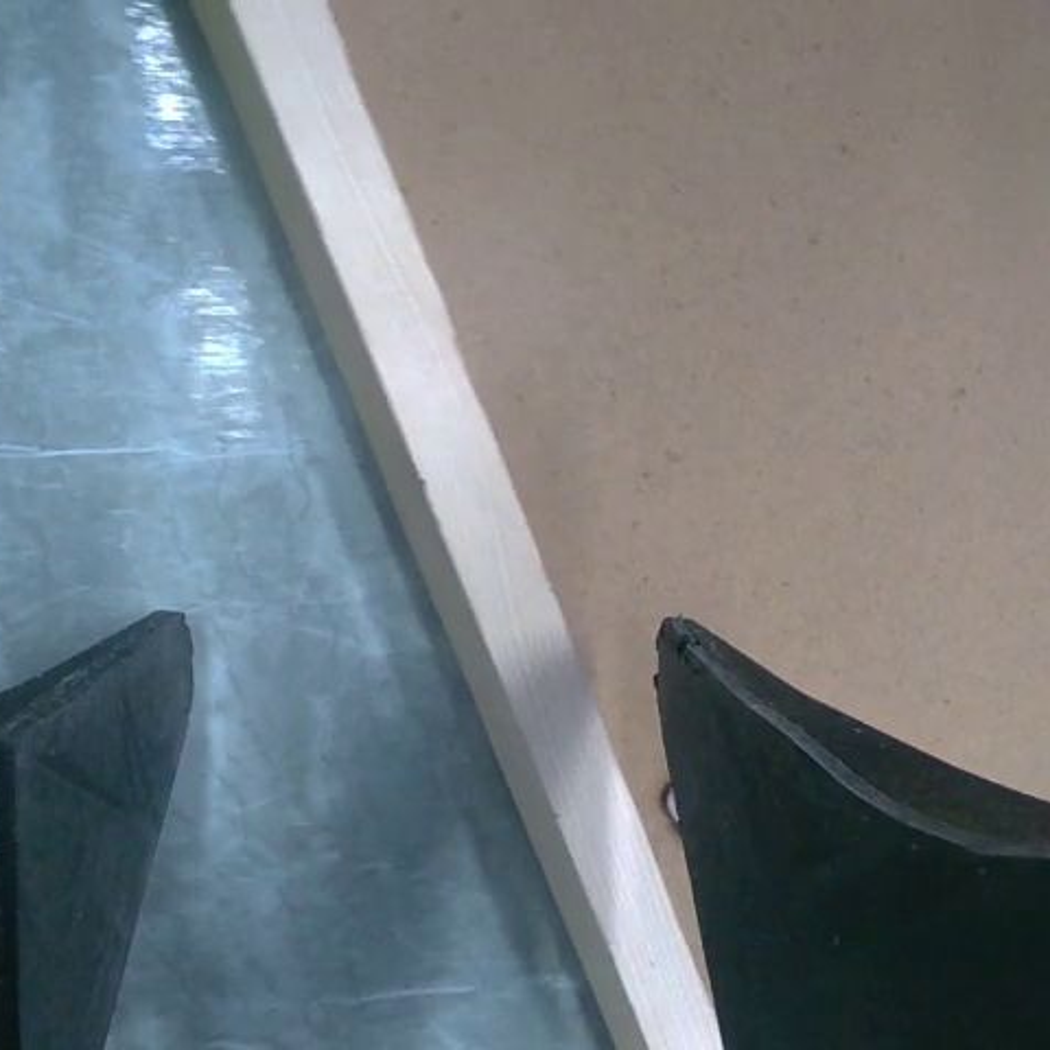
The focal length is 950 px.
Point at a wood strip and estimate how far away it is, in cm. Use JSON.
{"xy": [436, 504], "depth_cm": 15.3}
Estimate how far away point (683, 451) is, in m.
0.182
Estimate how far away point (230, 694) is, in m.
0.162
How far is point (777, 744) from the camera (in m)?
0.093
